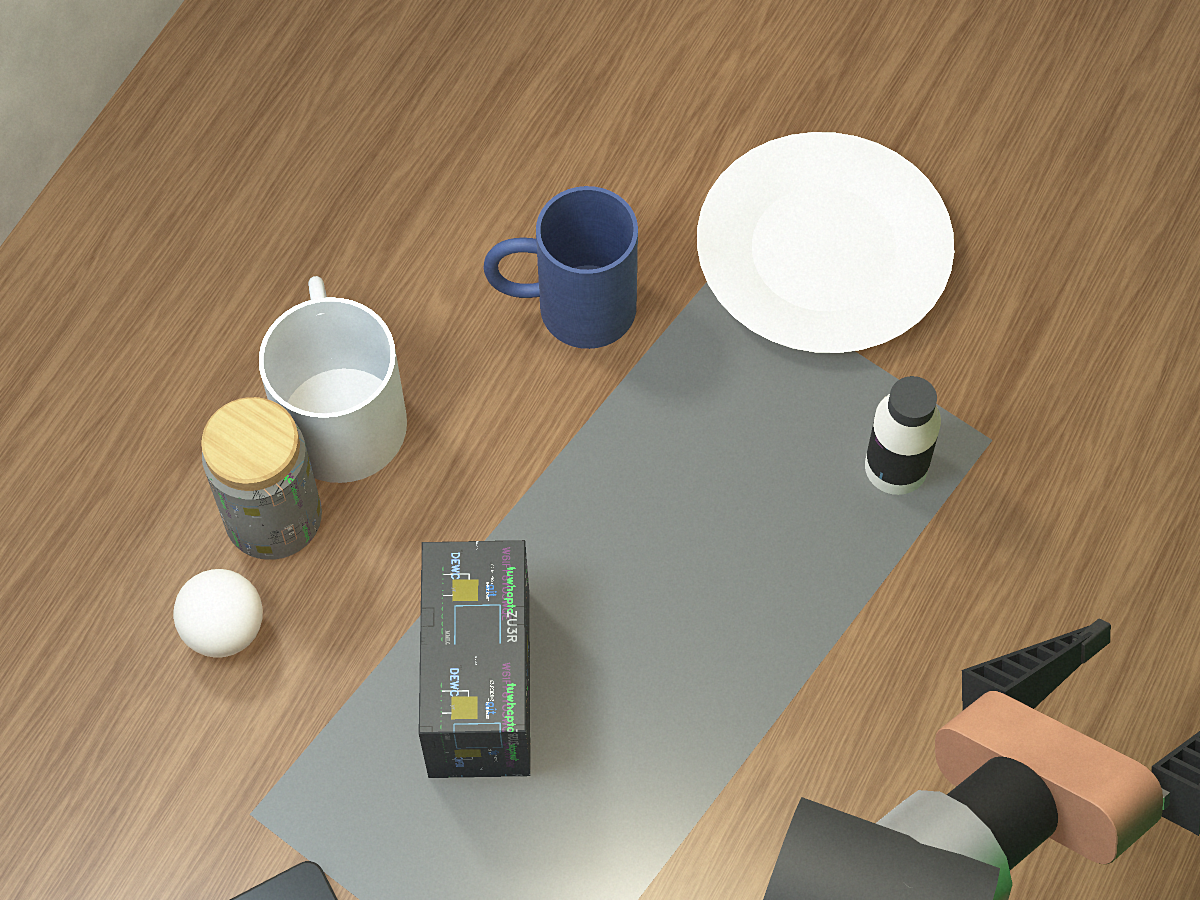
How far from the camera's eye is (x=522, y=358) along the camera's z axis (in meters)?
1.640

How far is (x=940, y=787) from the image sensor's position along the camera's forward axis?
150.3 cm

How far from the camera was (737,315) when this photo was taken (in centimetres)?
163.6

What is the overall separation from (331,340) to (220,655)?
0.748 ft

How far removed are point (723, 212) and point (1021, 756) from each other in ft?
1.727

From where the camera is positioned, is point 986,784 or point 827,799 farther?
point 827,799

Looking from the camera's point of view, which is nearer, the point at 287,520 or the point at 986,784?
the point at 986,784

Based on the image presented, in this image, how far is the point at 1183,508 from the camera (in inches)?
62.50

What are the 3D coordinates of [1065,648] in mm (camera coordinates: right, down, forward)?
(272, 116, 1388)

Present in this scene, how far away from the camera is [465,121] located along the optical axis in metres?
1.727

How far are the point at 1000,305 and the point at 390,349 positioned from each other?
43.4cm

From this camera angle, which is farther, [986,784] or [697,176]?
[697,176]

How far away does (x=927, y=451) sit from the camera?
1.544 metres

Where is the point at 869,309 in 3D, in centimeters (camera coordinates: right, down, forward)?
(18.7, -9.7, 164.7)

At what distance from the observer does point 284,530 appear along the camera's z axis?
1.534 meters

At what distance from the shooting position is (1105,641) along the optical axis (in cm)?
141.0

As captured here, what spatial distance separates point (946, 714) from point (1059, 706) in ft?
0.240

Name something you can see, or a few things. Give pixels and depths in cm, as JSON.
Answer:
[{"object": "ball", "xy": [218, 613], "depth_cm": 149.9}, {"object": "plate", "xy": [825, 242], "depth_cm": 167.5}]
